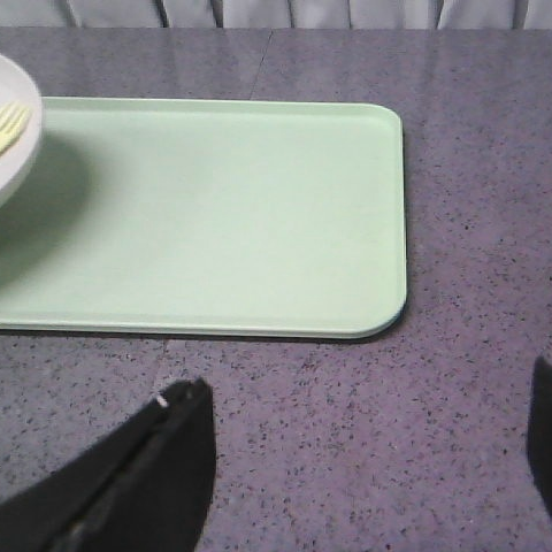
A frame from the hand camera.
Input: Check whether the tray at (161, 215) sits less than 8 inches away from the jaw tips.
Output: no
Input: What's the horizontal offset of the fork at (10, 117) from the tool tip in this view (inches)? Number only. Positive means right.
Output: -9
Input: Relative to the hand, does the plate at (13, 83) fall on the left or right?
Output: left
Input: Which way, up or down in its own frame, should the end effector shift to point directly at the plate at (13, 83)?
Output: up
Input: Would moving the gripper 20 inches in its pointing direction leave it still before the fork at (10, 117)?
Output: no
